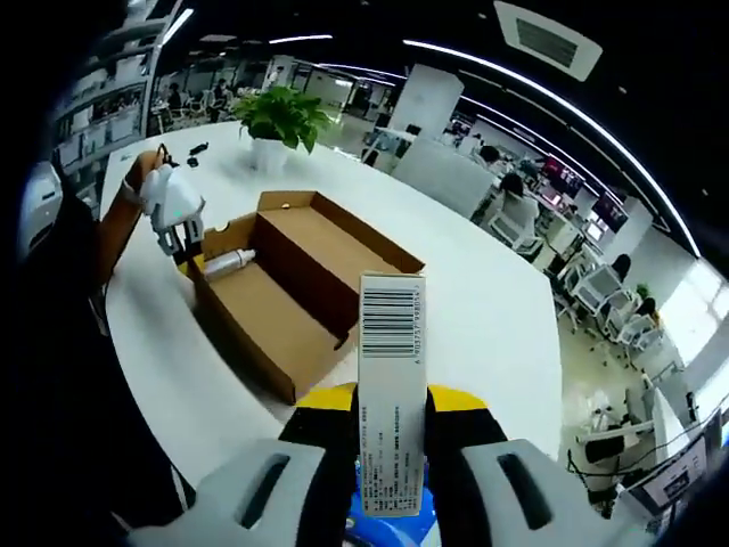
What's the distance to the spot at (213, 360) from the camera position? Report lengths in cm.
26.7 cm.
quick q: the spot at (510, 307) under 100 cm from the cam?
Yes.
What's the camera-distance offset of the spot at (428, 127) beyond the spot at (549, 308)? Report lengths in cm.
354.1 cm.
How far is the spot at (358, 222) from where the picture was taken? Report lengths in cm.
47.7 cm.
Along the viewing direction, how far away is the spot at (288, 470)? Report lengths in cm.
4.7 cm.
